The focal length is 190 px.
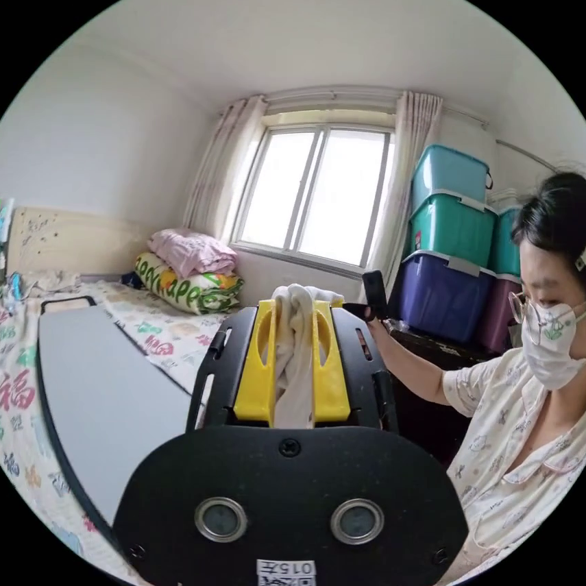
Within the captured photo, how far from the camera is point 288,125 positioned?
2667mm

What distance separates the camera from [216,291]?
240.9 centimetres

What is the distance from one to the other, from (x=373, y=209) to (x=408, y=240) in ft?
2.48

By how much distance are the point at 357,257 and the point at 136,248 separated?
370.3 cm

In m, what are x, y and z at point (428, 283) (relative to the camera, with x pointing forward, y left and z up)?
(1.151, -0.944, 0.073)

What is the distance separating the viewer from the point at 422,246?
4.367 ft

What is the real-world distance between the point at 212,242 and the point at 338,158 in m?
2.19

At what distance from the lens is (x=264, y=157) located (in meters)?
2.99

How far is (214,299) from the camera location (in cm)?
237.4

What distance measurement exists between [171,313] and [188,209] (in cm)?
214.1

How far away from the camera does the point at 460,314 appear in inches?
41.75

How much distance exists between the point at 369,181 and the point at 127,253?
13.249 ft

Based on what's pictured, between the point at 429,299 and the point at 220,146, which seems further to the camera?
the point at 220,146

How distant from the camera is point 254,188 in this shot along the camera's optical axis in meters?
3.12

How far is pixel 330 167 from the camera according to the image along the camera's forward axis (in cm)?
248.5

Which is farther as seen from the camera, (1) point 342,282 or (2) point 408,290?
(1) point 342,282

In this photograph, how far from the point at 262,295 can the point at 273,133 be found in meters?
2.98

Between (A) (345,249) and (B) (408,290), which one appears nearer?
(B) (408,290)

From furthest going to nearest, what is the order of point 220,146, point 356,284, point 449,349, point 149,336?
1. point 220,146
2. point 356,284
3. point 149,336
4. point 449,349

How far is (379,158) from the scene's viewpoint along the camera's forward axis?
7.074ft

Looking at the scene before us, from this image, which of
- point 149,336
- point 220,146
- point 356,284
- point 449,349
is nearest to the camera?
point 449,349

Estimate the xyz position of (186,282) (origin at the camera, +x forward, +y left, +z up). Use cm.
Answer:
(211.5, 127.0, 12.9)

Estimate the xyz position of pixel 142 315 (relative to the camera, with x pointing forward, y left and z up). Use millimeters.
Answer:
(1706, 1616, -231)
